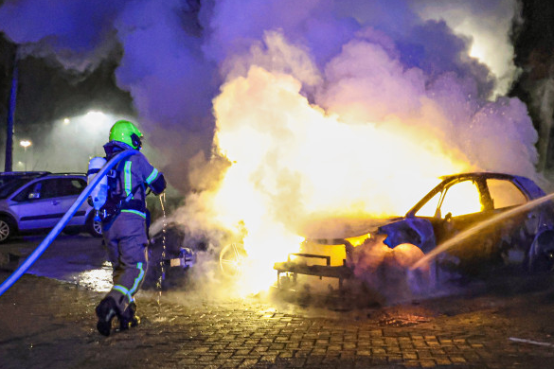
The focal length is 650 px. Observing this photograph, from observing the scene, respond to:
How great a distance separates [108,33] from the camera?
42.0 ft

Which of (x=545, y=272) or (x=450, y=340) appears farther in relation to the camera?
(x=545, y=272)

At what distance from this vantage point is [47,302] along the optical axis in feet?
27.0

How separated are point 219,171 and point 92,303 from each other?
11.1 feet

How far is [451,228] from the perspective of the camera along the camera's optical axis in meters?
7.95

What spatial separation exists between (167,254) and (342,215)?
2.64m

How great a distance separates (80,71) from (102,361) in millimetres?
10152

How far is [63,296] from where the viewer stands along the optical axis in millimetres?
8560

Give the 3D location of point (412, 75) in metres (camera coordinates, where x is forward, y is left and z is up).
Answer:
(10.03, -2.11, 1.70)

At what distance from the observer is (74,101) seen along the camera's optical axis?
31.4m

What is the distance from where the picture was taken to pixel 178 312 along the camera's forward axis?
7.32m

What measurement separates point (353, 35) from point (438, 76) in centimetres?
175

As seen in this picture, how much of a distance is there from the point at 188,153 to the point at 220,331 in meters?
8.61

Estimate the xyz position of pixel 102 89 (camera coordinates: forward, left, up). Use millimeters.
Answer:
(27599, 7036, 3893)

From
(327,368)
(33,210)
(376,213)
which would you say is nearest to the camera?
(327,368)

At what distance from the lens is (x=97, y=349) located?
5935mm

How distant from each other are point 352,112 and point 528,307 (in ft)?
12.5

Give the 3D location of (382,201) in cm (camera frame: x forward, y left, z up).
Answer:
(900, -147, -23)

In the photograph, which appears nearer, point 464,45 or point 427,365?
point 427,365

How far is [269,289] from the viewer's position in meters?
8.39

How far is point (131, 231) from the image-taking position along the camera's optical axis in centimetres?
654

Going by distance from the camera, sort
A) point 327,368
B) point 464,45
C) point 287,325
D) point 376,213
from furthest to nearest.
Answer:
1. point 464,45
2. point 376,213
3. point 287,325
4. point 327,368

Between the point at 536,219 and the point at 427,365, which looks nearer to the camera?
the point at 427,365
